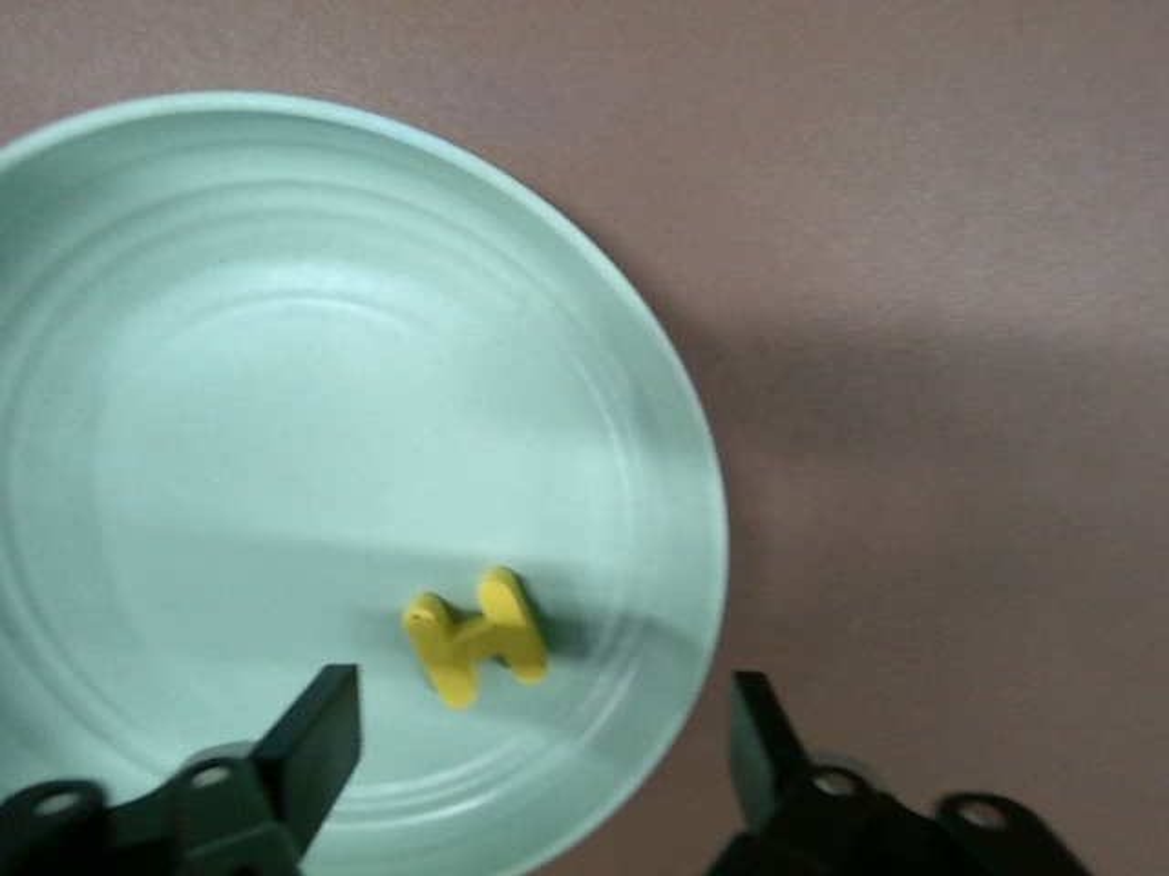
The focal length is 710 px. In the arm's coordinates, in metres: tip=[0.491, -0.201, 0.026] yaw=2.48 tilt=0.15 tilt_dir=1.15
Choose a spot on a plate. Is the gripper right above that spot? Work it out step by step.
Plate: at (322, 375)
Spot straight below the gripper: (547, 665)
Error right in the picture: about -0.051 m
Error up in the picture: about 0.077 m
Picture right, in the arm's axes = (cos(yaw), sin(yaw)) = (cos(2.48), sin(2.48)) = (-0.789, 0.614)
Picture up, in the arm's axes = (-sin(yaw), cos(yaw)) = (-0.614, -0.789)
Move = error right * picture right + error up * picture up = -0.051 * (-0.789, 0.614) + 0.077 * (-0.614, -0.789) = (-0.007, -0.092) m
Target = tip + move = (0.491, -0.201) + (-0.007, -0.092) = (0.484, -0.293) m
Length of the move = sqrt((-0.007)^2 + (-0.092)^2) = 0.092 m
Lined up (within 0.02 m)? 0.092 >= 0.02, so no
